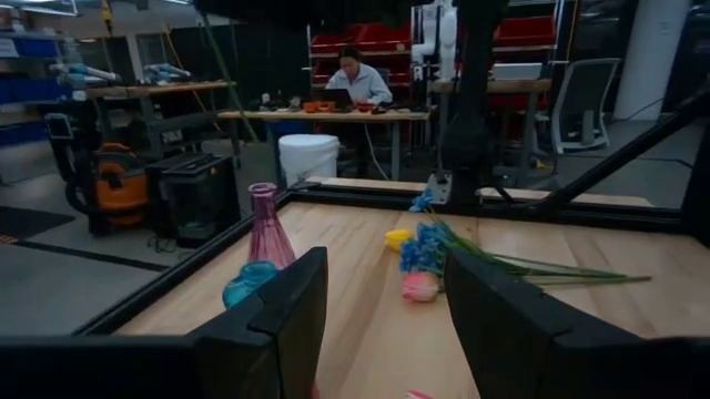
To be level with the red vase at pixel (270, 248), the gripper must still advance 28.9 centimetres.
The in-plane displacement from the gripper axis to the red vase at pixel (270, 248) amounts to 11.5 centimetres left and 14.3 centimetres down.
